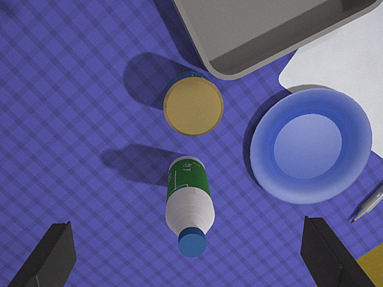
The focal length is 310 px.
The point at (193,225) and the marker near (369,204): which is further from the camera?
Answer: The marker near (369,204) is more distant.
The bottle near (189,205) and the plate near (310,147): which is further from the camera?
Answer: The plate is more distant.
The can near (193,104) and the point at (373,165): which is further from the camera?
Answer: The point at (373,165) is more distant.
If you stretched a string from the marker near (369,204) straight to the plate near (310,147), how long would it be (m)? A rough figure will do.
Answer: 0.15 meters or so.
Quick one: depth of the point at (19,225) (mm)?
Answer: It's 531 millimeters away.
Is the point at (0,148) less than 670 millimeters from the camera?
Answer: Yes.
